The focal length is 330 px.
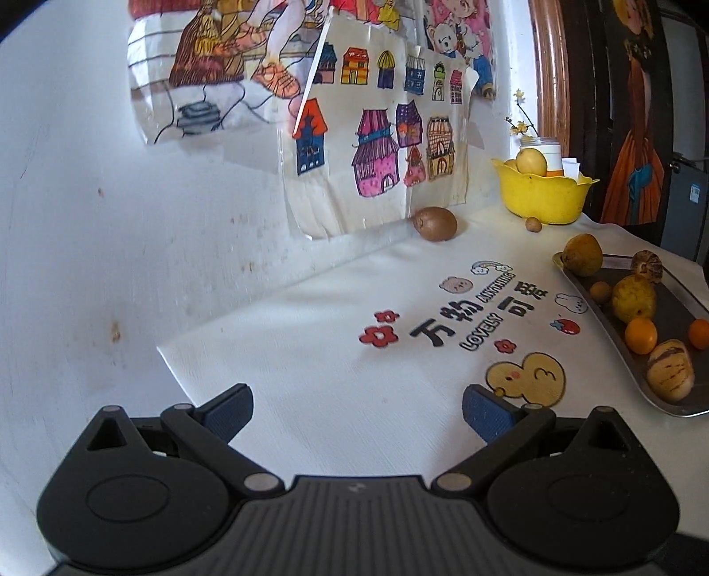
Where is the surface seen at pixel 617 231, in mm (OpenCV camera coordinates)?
(531, -152, 501)

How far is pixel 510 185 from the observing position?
0.519 metres

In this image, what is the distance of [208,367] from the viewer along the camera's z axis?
0.240 metres

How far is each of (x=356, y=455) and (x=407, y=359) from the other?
9.2 cm

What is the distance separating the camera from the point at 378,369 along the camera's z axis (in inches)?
9.29

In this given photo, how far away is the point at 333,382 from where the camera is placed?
22.6 cm

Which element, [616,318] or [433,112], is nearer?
[616,318]

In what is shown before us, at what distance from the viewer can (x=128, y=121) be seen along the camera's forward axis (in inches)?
7.18

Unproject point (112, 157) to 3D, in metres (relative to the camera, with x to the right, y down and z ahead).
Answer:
(-0.194, -0.118, 0.186)

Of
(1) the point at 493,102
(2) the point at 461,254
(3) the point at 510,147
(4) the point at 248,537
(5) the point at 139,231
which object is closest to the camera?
(4) the point at 248,537

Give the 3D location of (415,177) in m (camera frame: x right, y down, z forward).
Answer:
(0.081, -0.180, 0.428)

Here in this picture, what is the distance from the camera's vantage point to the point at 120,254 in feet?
0.720

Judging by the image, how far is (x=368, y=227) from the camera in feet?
1.277

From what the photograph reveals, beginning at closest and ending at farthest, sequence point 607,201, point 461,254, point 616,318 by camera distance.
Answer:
point 616,318 < point 461,254 < point 607,201

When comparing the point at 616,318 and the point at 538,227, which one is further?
the point at 538,227

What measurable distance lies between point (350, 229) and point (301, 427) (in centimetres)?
24.0

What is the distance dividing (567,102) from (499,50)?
0.599ft

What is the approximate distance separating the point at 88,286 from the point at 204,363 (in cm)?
12.5

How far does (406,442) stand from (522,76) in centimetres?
75.7

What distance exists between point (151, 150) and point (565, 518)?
1.025 feet

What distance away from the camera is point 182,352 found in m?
0.253

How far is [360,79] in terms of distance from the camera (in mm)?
308

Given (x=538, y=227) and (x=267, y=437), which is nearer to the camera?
(x=267, y=437)
